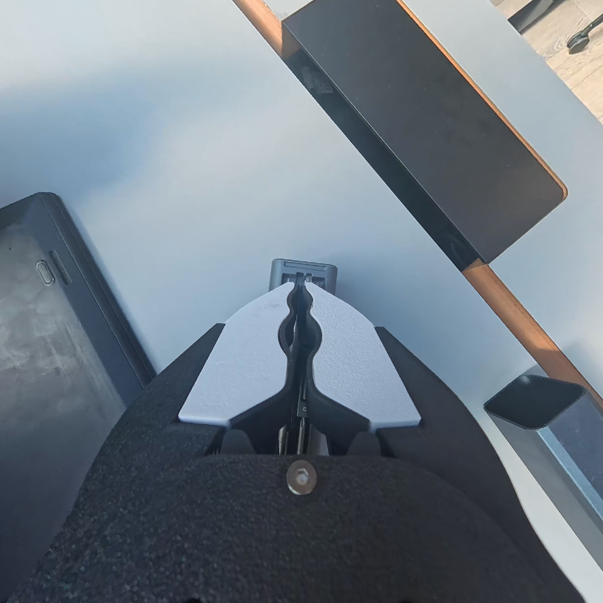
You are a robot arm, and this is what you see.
Operator: Which is the far one, pixel <415, 218> or the dark hollow sleeve located at <535, 404>? Answer in a sentence.
Robot: Pixel <415, 218> is more distant.
Operator: Note to self: check how much farther pixel <302, 135> is from the camera than pixel <57, 414>. In cm, please. Tell me briefly.
Robot: Roughly 4.0 cm farther from the camera.
Operator: how far away is pixel <548, 288> from the camera in this shot
In cm, please. Tell me briefly.
Robot: Approximately 19.4 cm.
Operator: Compute the norm of the vector from the dark hollow sleeve located at <535, 404> to pixel <325, 35>. In cm, please. Tell me briefly.
Robot: About 31.2 cm, straight-line.
Operator: what depth is pixel <111, 83> at
In cm, please. Tell me briefly.
Robot: Somewhere near 19.4 cm.
